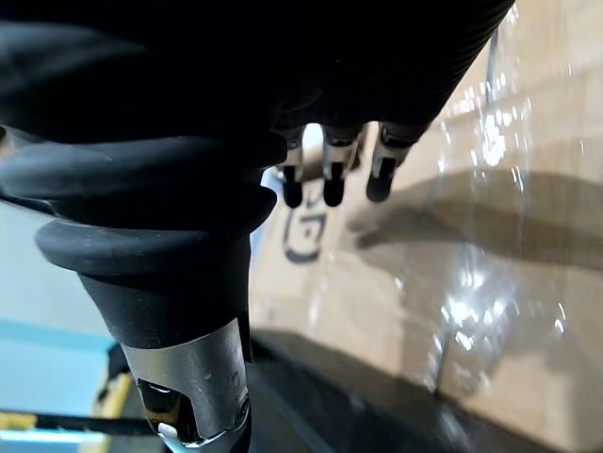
Operator: Is the surface at (533, 84) farther from the camera than the surface at (16, 152), or is it the other way around?
Robot: the surface at (533, 84)
Operator: what depth is the surface at (551, 265) at
Robot: 11.0 centimeters
Operator: Can you tell if the surface at (580, 101) is closer to the camera than the surface at (565, 437)? (Y/N)
Robot: N
Operator: Tell me how far into the scene the surface at (535, 376) sits, measured from the camera.
Robot: 10.2 centimeters
Operator: Depth to the surface at (508, 349), please.
Robot: 11.2 centimeters
Operator: Straight-line distance, the surface at (16, 152) to the surface at (580, 101)?
Robot: 19.0 centimeters
